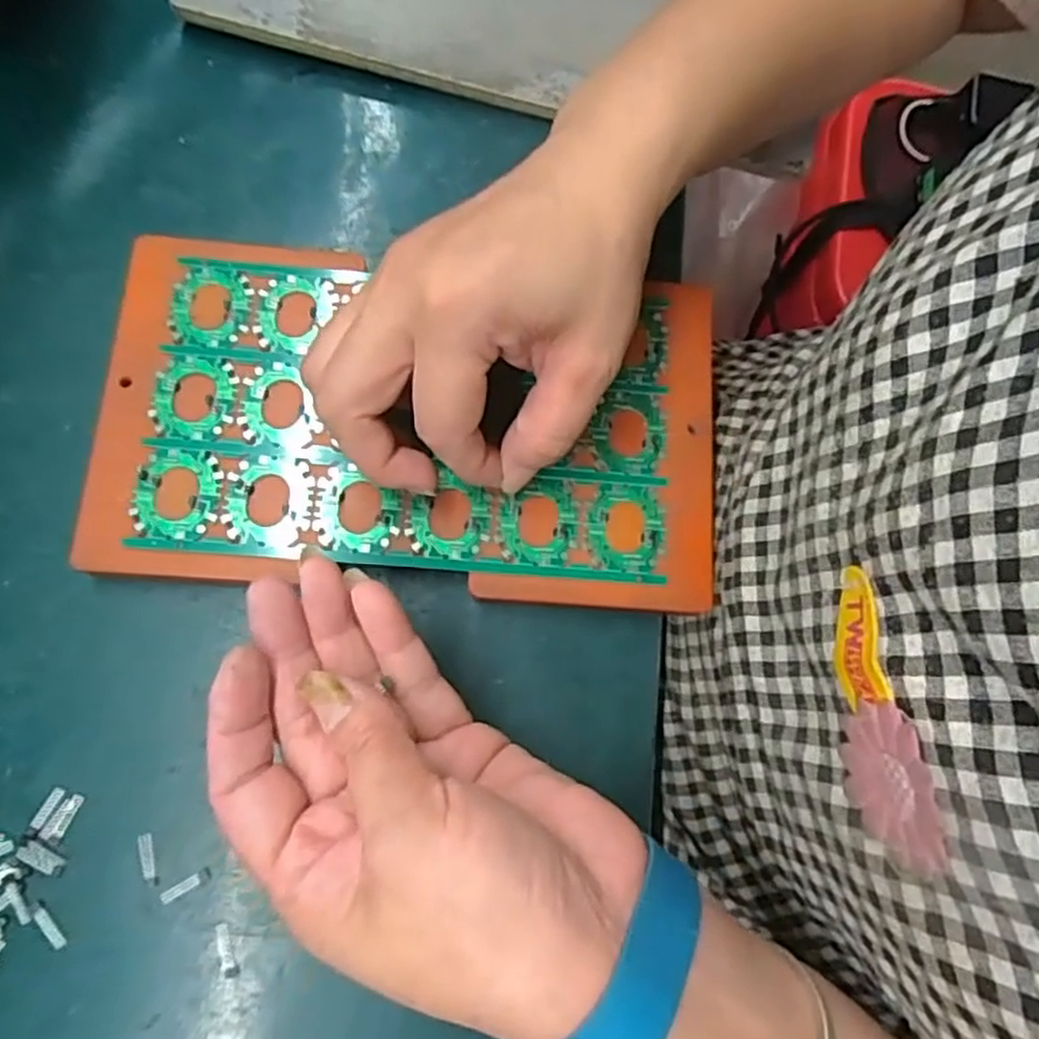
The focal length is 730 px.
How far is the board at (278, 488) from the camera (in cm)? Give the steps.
Edges: (100, 404), (713, 444)
True size: about 24.2 cm
Apparent size = sqrt((713 - 100)^2 + (444 - 404)^2) = 614 px
Distance from the camera = focal length * true size / apparent size = 730 * 24.2 / 614 = 28.8 cm
